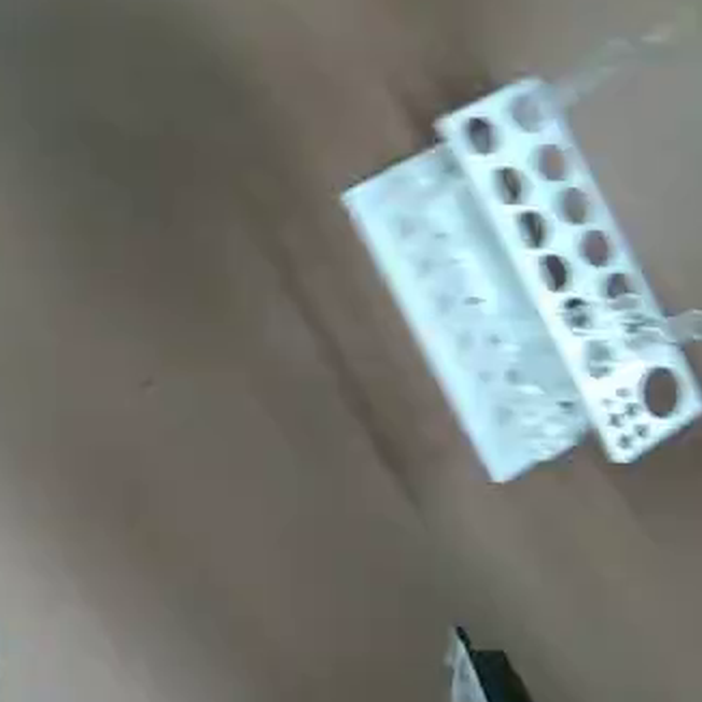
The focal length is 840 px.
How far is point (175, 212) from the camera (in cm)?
53.1
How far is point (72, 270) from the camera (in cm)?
51.2
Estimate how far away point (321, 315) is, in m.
0.549
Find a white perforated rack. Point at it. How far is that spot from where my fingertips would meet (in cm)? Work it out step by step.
Where the fingertips would meet: at (222, 660), depth ≈ 15.6 cm
White perforated rack: at (528, 216), depth ≈ 53.3 cm
Ahead = object depth - fingertip depth = 53.3 - 15.6 = 37.7 cm
Right of the fingertips ≈ 17.6 cm
Down from the fingertips ≈ -16.1 cm
Total distance = sqrt(ahead^2 + right^2 + down^2) = sqrt(37.7^2 + 17.6^2 + (-16.1)^2) = 44.6 cm
